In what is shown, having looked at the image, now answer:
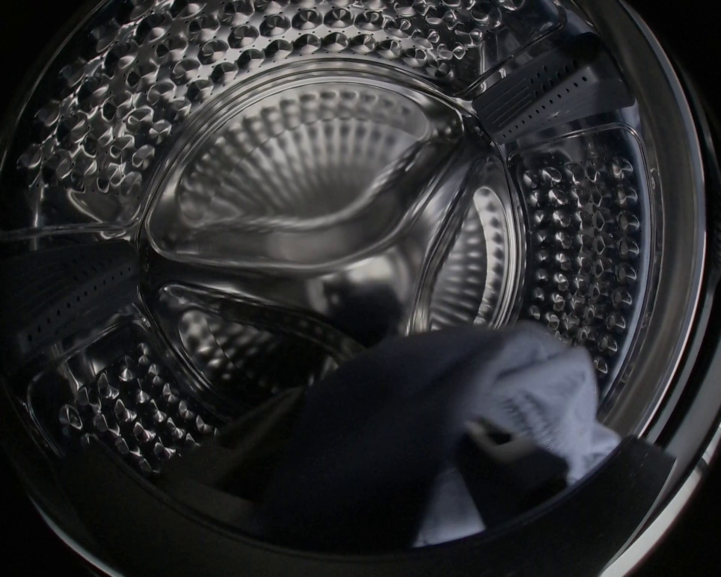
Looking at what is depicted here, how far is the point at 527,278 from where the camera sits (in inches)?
8.97

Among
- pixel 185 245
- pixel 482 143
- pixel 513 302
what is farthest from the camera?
pixel 513 302

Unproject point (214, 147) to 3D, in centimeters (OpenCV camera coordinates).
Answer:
(-15.2, -14.7, 14.4)

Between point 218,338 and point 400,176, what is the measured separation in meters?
0.264

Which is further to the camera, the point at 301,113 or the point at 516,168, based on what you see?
the point at 516,168

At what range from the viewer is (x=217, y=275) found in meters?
0.168

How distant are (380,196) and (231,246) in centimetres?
14.8

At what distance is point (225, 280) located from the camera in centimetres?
16.9

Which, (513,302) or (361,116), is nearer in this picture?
(361,116)

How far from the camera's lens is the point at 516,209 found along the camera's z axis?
216 mm

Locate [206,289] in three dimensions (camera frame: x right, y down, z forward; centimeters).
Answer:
(-15.8, 0.1, 16.8)

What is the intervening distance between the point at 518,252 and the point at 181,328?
454 mm

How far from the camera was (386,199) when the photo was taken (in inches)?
6.74

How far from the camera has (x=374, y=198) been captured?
170mm

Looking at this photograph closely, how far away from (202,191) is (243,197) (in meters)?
0.052

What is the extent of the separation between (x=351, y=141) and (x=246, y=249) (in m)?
0.151

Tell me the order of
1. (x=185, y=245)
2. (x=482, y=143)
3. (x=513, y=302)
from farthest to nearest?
(x=513, y=302) > (x=482, y=143) > (x=185, y=245)

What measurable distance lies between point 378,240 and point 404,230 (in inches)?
1.01

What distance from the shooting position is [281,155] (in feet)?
0.531

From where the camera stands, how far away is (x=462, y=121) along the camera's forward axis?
0.567ft

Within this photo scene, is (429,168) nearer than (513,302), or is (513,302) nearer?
(429,168)

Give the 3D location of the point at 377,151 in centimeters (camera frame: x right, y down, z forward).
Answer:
(1.7, -13.9, 17.4)

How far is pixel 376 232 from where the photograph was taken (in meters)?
0.172
